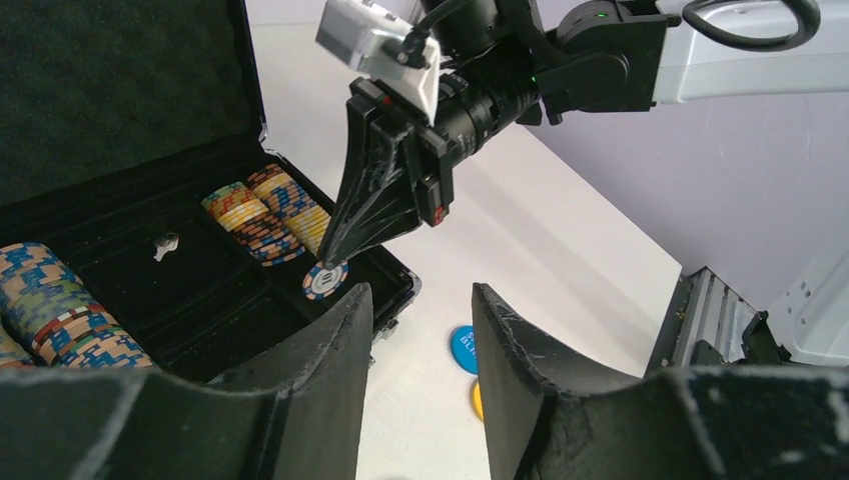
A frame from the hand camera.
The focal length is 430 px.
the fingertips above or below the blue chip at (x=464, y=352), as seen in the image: above
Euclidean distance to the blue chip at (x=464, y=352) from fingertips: 28.0 cm
